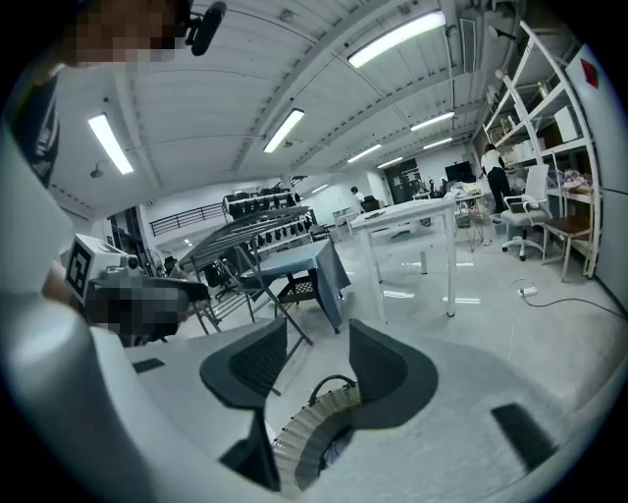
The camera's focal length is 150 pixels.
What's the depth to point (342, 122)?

2.87 m.

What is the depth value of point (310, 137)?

3.22 m.

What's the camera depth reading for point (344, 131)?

3.06 m.

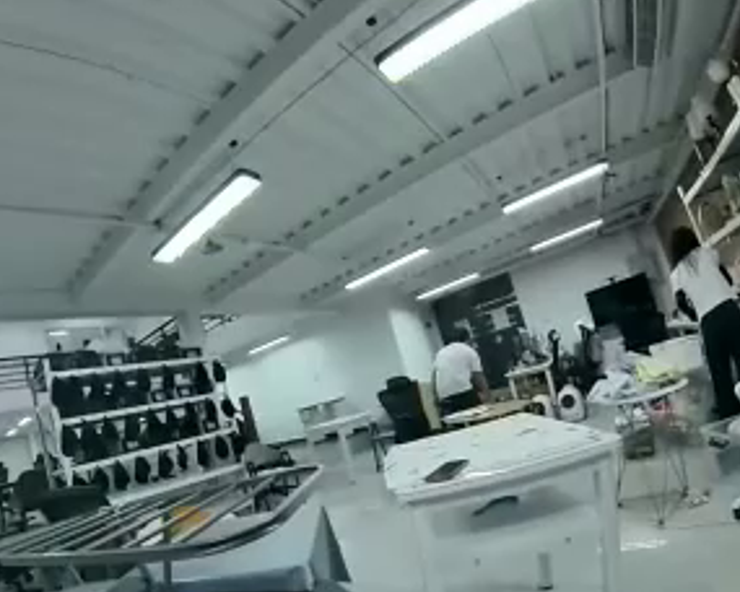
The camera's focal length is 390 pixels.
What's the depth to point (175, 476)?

3.15 m.

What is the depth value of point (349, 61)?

2.41 m.

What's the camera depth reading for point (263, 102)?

2.18 m.

